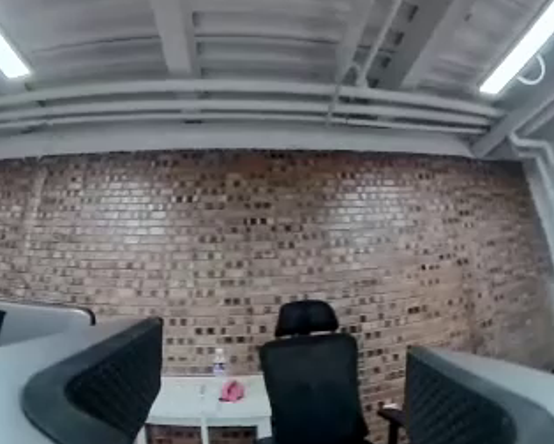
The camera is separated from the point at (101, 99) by 166.5 centimeters.
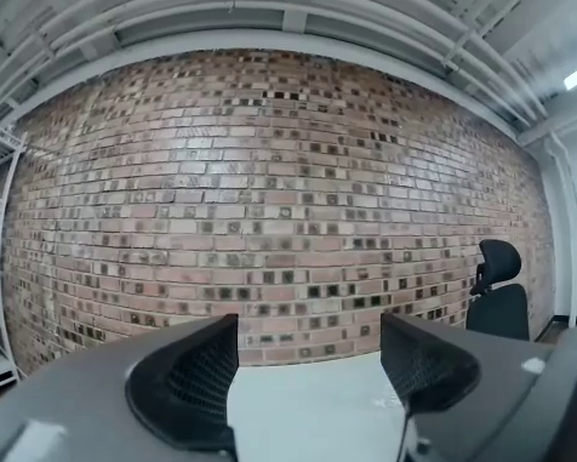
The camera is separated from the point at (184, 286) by 60.8 centimeters.
